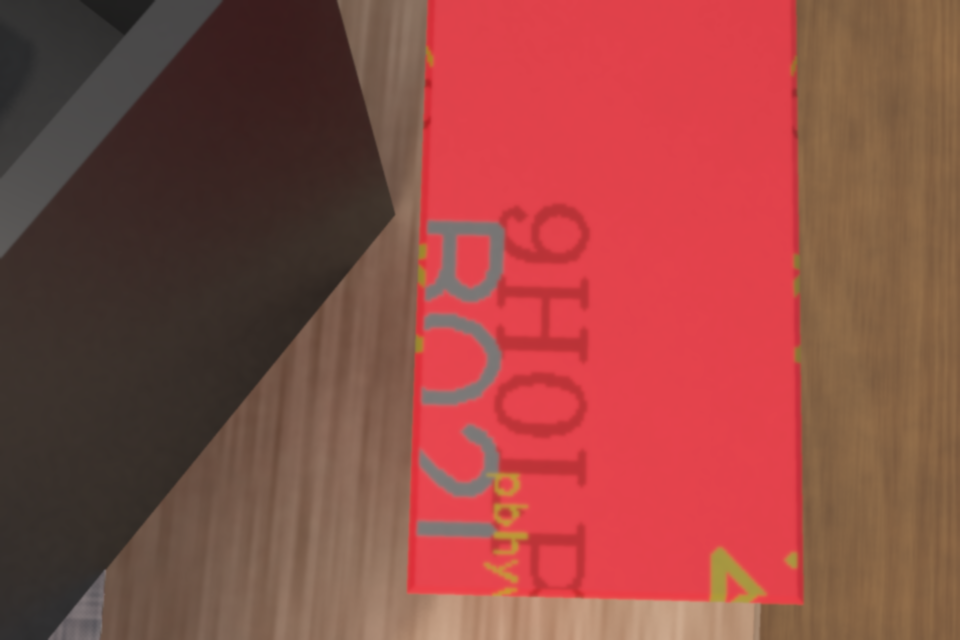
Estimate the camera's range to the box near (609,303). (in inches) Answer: Approx. 5.1 inches
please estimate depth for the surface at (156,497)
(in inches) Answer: Approx. 12.3 inches
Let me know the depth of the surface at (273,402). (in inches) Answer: Approx. 12.8 inches
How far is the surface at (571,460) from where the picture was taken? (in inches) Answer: Approx. 5.0 inches
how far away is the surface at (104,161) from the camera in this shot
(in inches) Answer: Approx. 6.5 inches
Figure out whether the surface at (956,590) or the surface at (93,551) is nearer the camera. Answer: The surface at (93,551)
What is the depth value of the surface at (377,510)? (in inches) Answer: Approx. 12.6 inches
